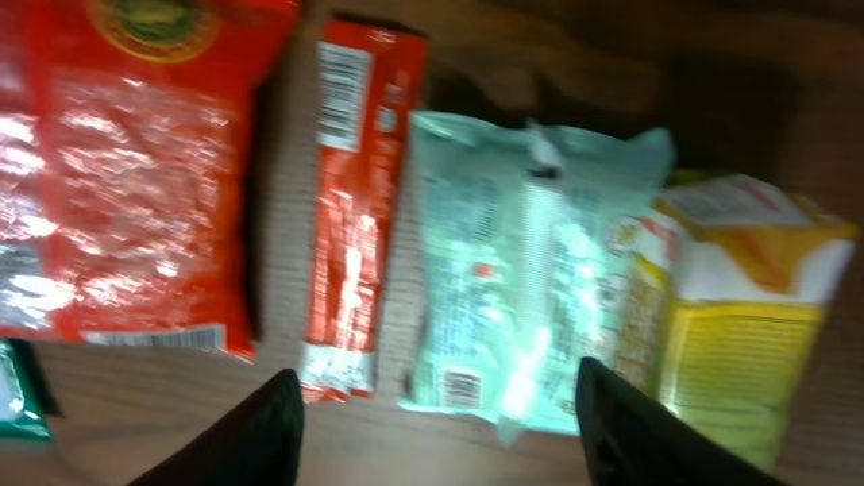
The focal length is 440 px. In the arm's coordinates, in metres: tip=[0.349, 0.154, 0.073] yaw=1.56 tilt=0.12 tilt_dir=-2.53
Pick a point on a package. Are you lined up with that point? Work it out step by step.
Package: at (743, 249)
Going straight down, the gripper lands at: (440, 287)
Error right in the picture ~ 0.078 m
Error up in the picture ~ 0.027 m
Picture right, in the arm's axes = (cos(yaw), sin(yaw)) = (cos(1.56), sin(1.56)) = (0.011, 1.000)
Picture up, in the arm's axes = (-sin(yaw), cos(yaw)) = (-1.000, 0.011)
Move = error right * picture right + error up * picture up = 0.078 * (0.011, 1.000) + 0.027 * (-1.000, 0.011) = (-0.026, 0.078) m
Target = tip + move = (0.349, 0.154) + (-0.026, 0.078) = (0.323, 0.232) m
Distance to move = sqrt((-0.026)**2 + 0.078**2) = 0.082 m
Lined up (within 0.02 m)? 0.082 >= 0.02, so no
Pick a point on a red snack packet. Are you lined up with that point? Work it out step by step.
Red snack packet: at (370, 56)
Going straight down, the gripper lands at: (440, 287)
Error right in the picture ~ -0.024 m
Error up in the picture ~ 0.075 m
Picture right, in the arm's axes = (cos(yaw), sin(yaw)) = (cos(1.56), sin(1.56)) = (0.011, 1.000)
Picture up, in the arm's axes = (-sin(yaw), cos(yaw)) = (-1.000, 0.011)
Move = error right * picture right + error up * picture up = -0.024 * (0.011, 1.000) + 0.075 * (-1.000, 0.011) = (-0.075, -0.023) m
Target = tip + move = (0.349, 0.154) + (-0.075, -0.023) = (0.274, 0.131) m
Distance to move = sqrt((-0.075)**2 + (-0.023)**2) = 0.078 m
Lined up (within 0.02 m)? 0.078 >= 0.02, so no
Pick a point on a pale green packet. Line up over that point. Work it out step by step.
Pale green packet: at (490, 332)
Going straight down, the gripper lands at: (440, 287)
Error right in the picture ~ 0.018 m
Error up in the picture ~ -0.016 m
Picture right, in the arm's axes = (cos(yaw), sin(yaw)) = (cos(1.56), sin(1.56)) = (0.011, 1.000)
Picture up, in the arm's axes = (-sin(yaw), cos(yaw)) = (-1.000, 0.011)
Move = error right * picture right + error up * picture up = 0.018 * (0.011, 1.000) + (-0.016) * (-1.000, 0.011) = (0.016, 0.018) m
Target = tip + move = (0.349, 0.154) + (0.016, 0.018) = (0.365, 0.172) m
Distance to move = sqrt(0.016**2 + 0.018**2) = 0.024 m
Lined up before moving (within 0.02 m)? 0.024 >= 0.02, so no
